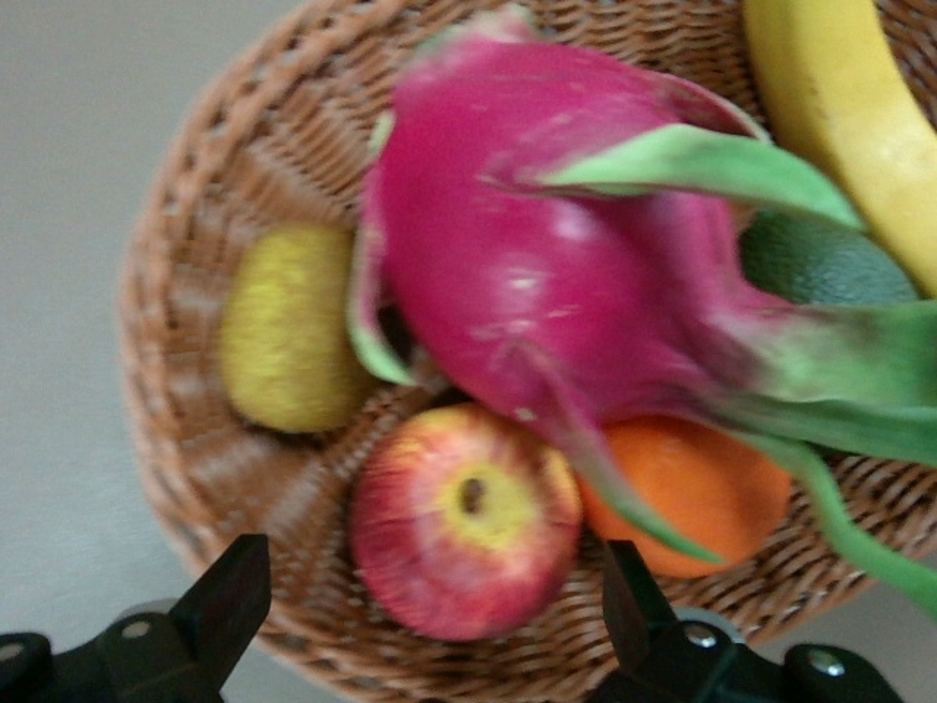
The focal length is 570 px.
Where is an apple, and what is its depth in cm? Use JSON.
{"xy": [463, 520], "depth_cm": 15.9}
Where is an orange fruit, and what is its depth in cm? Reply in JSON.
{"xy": [687, 492], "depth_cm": 16.6}
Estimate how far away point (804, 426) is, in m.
0.131
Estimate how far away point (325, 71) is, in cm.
17.6
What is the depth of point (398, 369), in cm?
14.3
